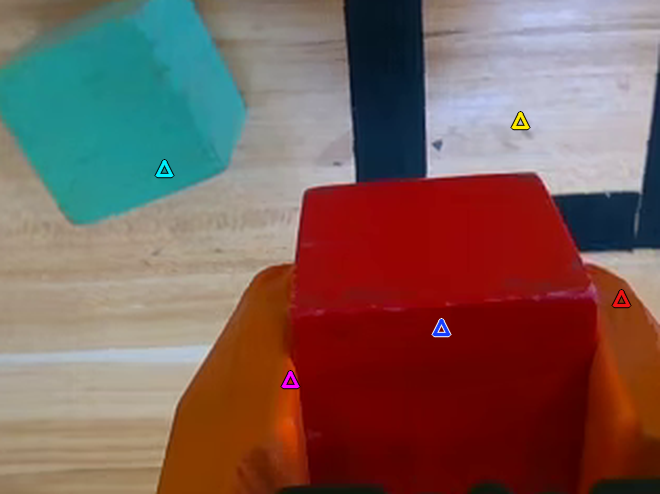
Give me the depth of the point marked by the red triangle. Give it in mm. 120 millimeters.
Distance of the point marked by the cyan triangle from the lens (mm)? 188 millimeters.
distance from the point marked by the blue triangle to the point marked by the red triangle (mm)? 32 millimeters.
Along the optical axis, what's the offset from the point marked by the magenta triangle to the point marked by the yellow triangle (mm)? 112 millimeters.
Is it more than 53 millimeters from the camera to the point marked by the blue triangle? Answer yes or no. Yes.
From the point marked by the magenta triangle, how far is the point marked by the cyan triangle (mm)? 92 millimeters.
